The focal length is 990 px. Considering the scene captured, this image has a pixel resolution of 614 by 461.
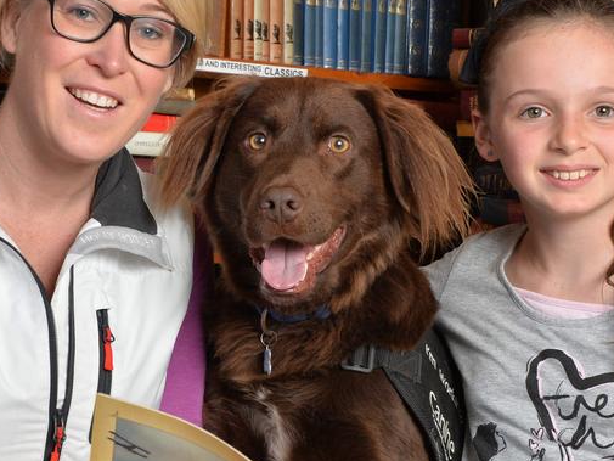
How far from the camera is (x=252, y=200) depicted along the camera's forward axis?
167 centimetres

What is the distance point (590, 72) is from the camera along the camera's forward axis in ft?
5.56

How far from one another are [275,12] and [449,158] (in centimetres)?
127

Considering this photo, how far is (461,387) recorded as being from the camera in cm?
191

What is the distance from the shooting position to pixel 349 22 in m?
3.11

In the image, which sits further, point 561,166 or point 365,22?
point 365,22

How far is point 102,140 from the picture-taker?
158cm

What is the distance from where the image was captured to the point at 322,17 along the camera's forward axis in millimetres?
3058

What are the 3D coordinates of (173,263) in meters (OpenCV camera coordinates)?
(-0.24, 0.06, 1.79)

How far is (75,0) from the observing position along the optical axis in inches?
61.0

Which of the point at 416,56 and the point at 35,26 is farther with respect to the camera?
the point at 416,56

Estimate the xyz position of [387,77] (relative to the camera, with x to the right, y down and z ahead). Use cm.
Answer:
(26, -49, 318)

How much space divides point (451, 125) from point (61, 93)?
1980mm

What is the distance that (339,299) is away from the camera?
1767 mm

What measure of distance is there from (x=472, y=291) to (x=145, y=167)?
3.86 ft

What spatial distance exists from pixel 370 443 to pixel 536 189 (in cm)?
52

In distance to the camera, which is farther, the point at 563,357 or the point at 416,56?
the point at 416,56

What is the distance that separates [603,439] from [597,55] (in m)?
0.65

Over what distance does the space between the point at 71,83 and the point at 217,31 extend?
1.37 meters

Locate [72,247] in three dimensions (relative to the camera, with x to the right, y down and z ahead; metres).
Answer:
(-0.38, 0.03, 1.60)

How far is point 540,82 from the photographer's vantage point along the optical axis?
1.72 meters
